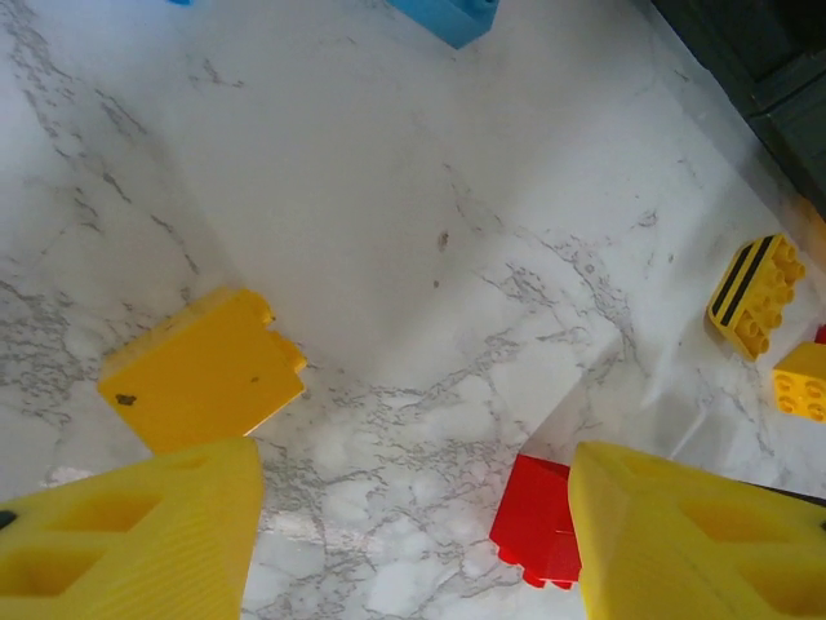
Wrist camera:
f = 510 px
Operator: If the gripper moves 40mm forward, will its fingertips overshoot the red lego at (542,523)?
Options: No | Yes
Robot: No
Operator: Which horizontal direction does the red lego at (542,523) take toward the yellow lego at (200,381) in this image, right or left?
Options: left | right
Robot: left
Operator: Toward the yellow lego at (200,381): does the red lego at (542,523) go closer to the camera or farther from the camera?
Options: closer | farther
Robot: closer
